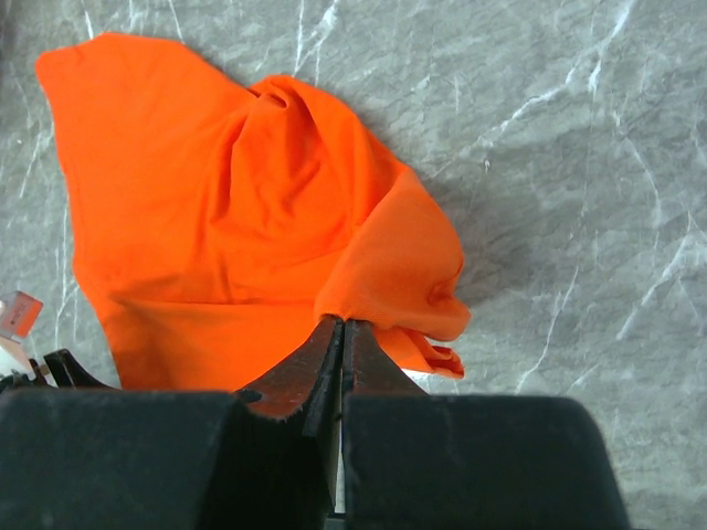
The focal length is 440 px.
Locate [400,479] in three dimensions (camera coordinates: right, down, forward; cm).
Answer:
(0.3, 1.5, 3.0)

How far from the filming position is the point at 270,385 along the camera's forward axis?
0.08 meters

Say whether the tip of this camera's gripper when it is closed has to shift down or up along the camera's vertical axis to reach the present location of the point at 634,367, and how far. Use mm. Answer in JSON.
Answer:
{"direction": "down", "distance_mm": 55}

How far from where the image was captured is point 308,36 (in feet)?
1.23

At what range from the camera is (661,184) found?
29.2 cm

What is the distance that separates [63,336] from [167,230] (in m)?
0.21

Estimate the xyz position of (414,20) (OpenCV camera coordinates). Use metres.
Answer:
(0.042, -0.193, 0.343)

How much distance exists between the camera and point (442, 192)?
0.34 m

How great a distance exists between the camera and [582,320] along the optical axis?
31.4 centimetres

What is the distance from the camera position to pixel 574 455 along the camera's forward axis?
3.0 centimetres

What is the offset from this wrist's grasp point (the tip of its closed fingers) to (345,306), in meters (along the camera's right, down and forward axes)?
(-0.001, -0.003, 0.010)

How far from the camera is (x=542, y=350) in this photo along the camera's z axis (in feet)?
1.06

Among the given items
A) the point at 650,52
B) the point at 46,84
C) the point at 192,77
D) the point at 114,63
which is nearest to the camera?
the point at 650,52

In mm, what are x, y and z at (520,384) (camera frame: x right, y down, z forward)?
(121, 93, 331)

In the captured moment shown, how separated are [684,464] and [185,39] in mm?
548

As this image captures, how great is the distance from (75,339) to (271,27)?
405 millimetres

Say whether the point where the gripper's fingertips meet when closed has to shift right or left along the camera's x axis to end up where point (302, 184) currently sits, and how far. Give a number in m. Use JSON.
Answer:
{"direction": "left", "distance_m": 0.046}

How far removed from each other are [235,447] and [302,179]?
346 millimetres

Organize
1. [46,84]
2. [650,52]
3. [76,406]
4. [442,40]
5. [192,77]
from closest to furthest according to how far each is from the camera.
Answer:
1. [76,406]
2. [650,52]
3. [442,40]
4. [192,77]
5. [46,84]

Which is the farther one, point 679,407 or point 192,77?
point 192,77

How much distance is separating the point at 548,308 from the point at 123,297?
16.16 inches

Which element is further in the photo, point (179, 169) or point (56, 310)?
point (56, 310)

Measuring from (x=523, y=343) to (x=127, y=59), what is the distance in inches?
18.21

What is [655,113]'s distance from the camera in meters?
0.29

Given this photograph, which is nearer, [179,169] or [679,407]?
[679,407]

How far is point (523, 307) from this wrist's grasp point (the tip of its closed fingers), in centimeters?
21.9

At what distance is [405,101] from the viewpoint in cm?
34.9
